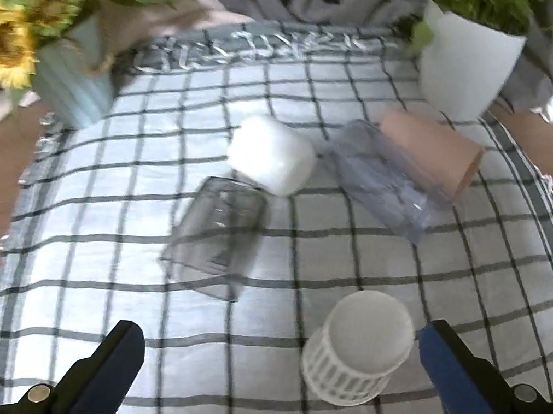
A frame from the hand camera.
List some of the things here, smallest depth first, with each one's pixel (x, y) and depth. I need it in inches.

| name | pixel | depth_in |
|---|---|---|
| white slotted plastic cup | [367, 335] | 6.9 |
| white cup | [275, 156] | 11.8 |
| white plant pot | [466, 64] | 13.1 |
| light blue metal vase | [66, 81] | 13.5 |

